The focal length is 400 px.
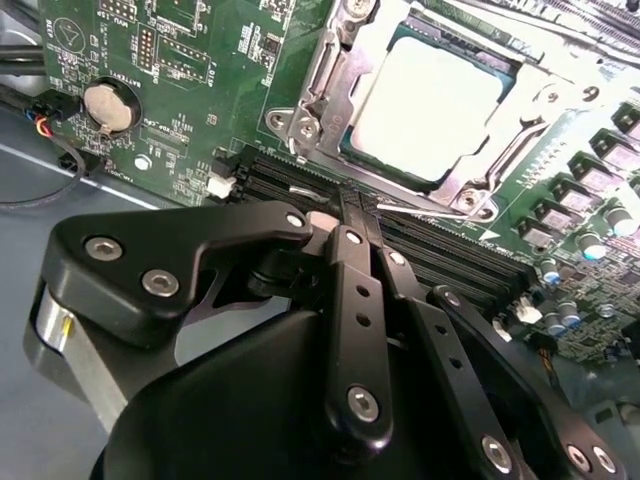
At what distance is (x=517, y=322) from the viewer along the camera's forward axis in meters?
0.181

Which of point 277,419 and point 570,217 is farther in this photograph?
point 570,217

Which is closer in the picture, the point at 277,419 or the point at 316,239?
the point at 277,419

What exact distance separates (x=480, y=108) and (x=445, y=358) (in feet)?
0.294

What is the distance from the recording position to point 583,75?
0.126 m

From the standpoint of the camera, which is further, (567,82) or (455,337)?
(567,82)

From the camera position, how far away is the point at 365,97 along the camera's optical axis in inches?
5.39

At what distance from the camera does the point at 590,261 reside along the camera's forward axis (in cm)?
17.3

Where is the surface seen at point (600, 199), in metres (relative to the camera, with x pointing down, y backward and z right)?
(-0.015, -0.153, 0.110)

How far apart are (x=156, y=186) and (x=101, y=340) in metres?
0.135

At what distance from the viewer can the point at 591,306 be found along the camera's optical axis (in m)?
0.190

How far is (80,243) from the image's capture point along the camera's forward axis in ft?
0.230

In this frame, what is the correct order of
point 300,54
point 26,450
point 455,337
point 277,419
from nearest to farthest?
point 277,419
point 455,337
point 26,450
point 300,54

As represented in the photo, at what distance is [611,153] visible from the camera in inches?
5.30

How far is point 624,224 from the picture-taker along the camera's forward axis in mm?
149

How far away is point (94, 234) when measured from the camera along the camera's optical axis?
0.240 ft

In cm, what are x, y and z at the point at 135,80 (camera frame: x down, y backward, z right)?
(-6.3, -15.6, -7.3)

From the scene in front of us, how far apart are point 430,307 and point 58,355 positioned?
0.271 feet

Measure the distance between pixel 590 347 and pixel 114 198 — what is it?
0.254 metres

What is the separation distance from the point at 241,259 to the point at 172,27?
96mm

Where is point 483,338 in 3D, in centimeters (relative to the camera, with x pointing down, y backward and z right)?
(2.7, -10.5, 4.4)

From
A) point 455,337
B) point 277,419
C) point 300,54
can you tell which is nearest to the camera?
point 277,419

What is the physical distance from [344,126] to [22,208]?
137mm
